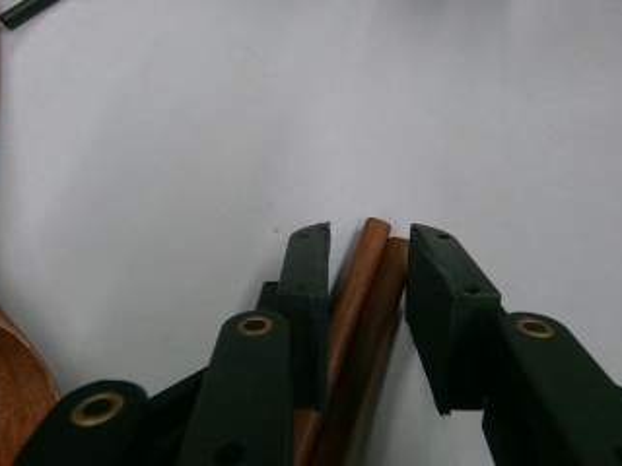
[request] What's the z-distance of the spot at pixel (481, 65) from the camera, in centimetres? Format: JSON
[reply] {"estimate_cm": 15.0}
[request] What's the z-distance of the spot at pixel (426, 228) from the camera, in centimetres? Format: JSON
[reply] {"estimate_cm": 9.3}
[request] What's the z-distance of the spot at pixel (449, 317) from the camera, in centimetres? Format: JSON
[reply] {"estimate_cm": 7.0}
